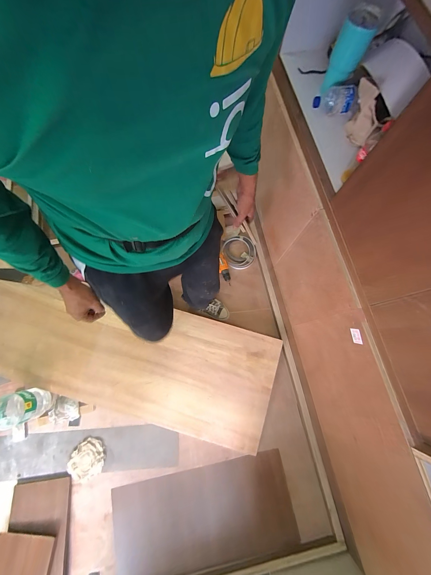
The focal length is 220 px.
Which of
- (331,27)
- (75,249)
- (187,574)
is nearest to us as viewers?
(75,249)

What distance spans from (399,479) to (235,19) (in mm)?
1012

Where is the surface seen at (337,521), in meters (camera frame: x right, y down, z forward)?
(0.610, 1.169, 1.107)

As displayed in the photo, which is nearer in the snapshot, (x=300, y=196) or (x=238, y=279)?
(x=300, y=196)

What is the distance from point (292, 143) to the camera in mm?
838

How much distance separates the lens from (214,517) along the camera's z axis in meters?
1.056

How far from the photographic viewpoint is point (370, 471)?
0.753 meters

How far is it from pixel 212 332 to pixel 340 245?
0.789 metres

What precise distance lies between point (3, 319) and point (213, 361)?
47.89 inches

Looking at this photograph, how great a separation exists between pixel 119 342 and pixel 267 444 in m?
0.952

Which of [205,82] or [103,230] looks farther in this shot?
[103,230]

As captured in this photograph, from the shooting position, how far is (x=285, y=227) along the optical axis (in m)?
1.020

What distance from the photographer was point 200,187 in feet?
1.114

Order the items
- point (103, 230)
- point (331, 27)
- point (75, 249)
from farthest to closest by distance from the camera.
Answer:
point (331, 27), point (75, 249), point (103, 230)

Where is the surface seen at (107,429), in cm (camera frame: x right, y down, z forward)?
(-57.9, 76.2, 119.3)

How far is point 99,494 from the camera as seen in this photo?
3.639ft

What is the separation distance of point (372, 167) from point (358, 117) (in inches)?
10.34

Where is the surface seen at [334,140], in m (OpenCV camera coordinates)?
(0.426, -0.527, 0.796)

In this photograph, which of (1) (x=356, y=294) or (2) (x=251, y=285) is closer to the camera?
(1) (x=356, y=294)

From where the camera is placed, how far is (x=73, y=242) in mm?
435

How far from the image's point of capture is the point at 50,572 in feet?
3.309

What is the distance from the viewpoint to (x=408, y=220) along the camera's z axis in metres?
0.489

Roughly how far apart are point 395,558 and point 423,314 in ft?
2.844
